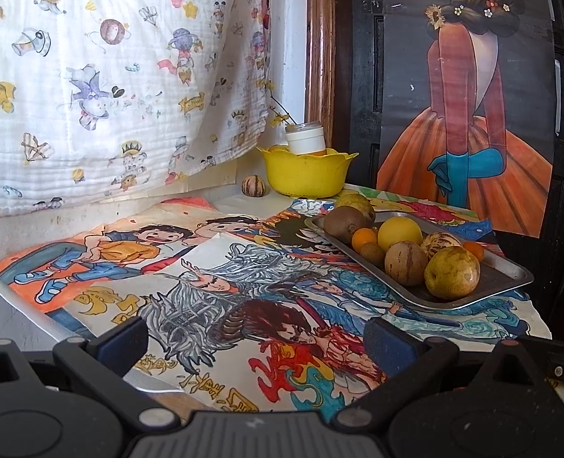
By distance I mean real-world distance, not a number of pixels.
Q: Compute the norm of the vector from the spot at (106, 250) to the spot at (270, 93).
A: 0.548 m.
Q: depth from camera for the spot at (361, 341)
A: 0.230 m.
Q: What's the extra depth of the spot at (360, 98) beyond the spot at (270, 93)?
A: 0.246 m.
Q: Which is farther out, the spot at (106, 250) or the spot at (405, 386)?
A: The spot at (106, 250).
Q: Need the closer of the spot at (259, 381) and the spot at (338, 95) to the camera.
A: The spot at (259, 381).
Q: If you stretched a string from the spot at (405, 386) straight to the spot at (338, 95), how long would it be?
A: 0.922 m.
